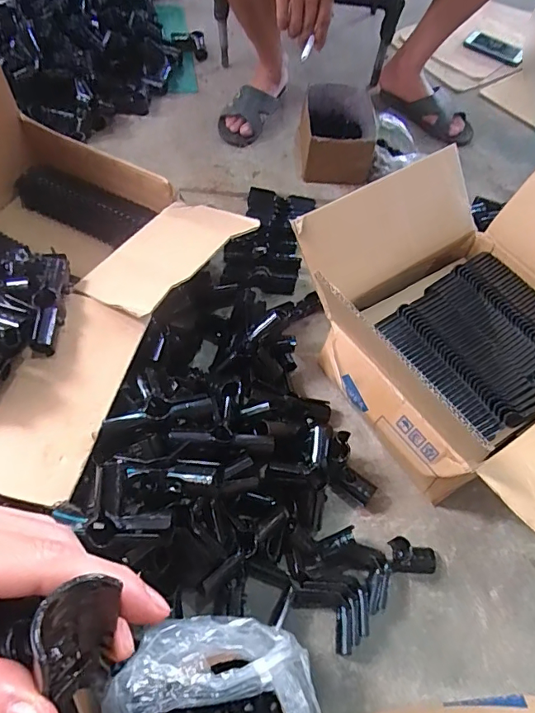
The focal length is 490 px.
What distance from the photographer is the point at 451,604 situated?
0.612m

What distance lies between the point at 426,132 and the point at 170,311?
788mm

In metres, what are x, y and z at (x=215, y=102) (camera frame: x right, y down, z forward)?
(-0.119, -0.577, 1.108)

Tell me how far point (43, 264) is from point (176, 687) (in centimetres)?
52.4

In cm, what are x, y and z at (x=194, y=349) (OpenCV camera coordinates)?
(-11.7, -1.1, 78.0)

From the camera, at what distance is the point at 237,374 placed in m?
0.716

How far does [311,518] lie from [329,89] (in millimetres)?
888

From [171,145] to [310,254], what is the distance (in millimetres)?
561

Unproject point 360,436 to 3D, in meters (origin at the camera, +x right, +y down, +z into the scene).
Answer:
(0.137, 0.119, 0.719)

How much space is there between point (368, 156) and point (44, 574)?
95.9 cm

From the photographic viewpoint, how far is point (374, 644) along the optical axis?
580 mm

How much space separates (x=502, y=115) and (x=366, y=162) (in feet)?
1.491

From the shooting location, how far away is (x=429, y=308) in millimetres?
714

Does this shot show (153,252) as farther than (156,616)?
Yes

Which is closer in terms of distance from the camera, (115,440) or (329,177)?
(115,440)

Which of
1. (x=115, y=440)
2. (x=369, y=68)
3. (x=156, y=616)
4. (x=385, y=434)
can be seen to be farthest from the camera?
(x=369, y=68)

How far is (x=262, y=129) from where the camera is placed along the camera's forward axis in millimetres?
1060

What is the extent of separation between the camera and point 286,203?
930 millimetres

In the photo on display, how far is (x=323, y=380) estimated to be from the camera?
0.769 m

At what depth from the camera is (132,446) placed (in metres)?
0.550

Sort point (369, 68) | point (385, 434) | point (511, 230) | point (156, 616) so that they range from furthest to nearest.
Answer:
point (369, 68), point (511, 230), point (385, 434), point (156, 616)

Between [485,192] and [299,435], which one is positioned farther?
[485,192]

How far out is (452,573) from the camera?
633 millimetres
